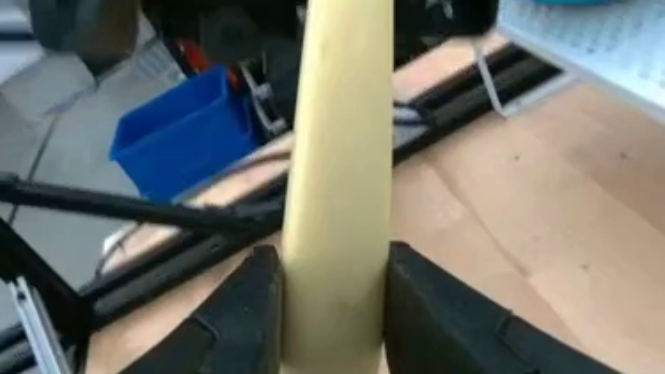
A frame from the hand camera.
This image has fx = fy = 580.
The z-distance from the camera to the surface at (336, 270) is 0.098m.
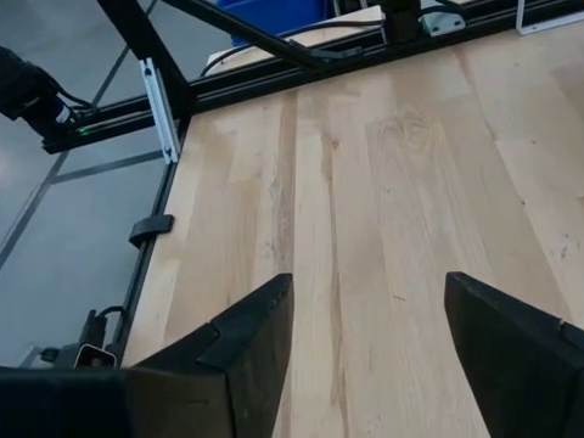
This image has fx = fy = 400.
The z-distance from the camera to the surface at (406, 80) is 0.533m.
